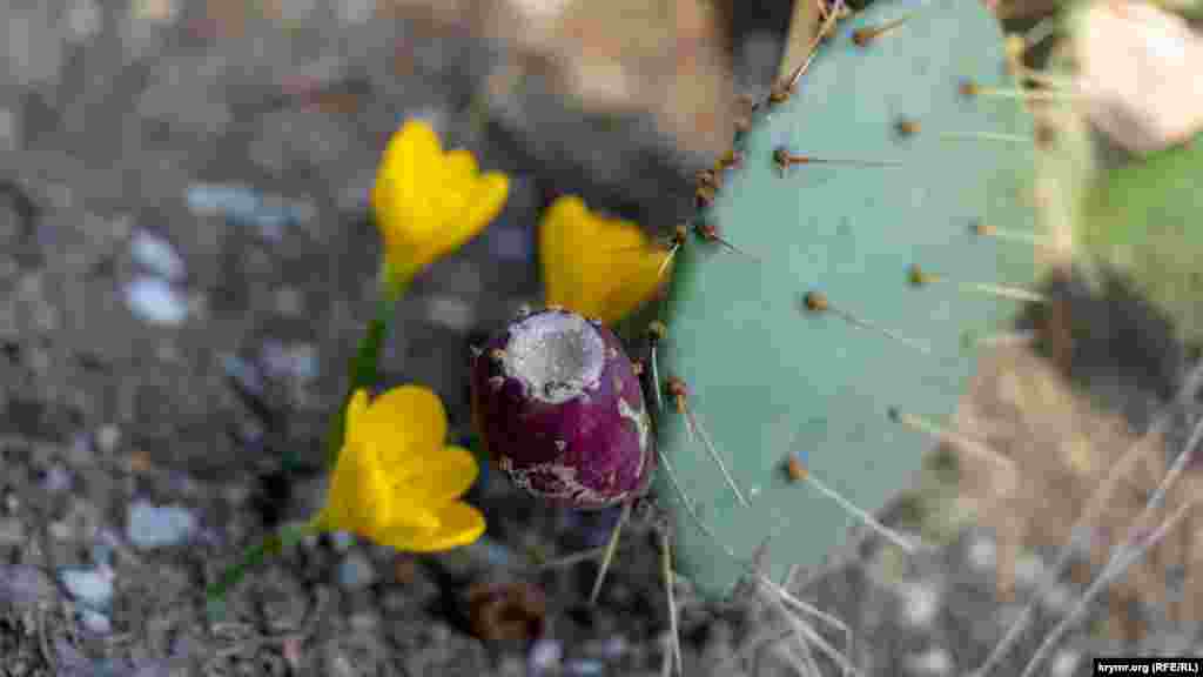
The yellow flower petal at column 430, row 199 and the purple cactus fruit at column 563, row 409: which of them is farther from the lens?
yellow flower petal
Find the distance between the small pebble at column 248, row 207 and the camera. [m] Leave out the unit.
0.499
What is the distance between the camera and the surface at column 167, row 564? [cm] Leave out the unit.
39.7
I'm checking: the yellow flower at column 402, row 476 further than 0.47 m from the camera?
no
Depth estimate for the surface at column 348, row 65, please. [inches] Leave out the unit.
21.7
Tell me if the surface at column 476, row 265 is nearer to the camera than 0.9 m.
yes
